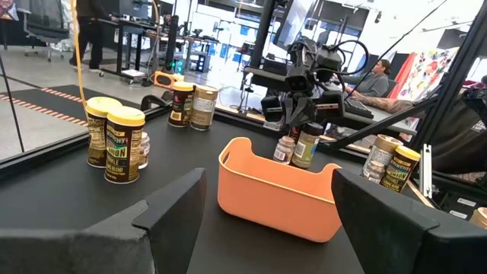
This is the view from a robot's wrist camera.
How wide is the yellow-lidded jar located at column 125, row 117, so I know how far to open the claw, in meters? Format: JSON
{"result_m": 0.044}

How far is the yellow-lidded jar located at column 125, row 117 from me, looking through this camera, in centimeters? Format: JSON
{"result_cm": 34.2}

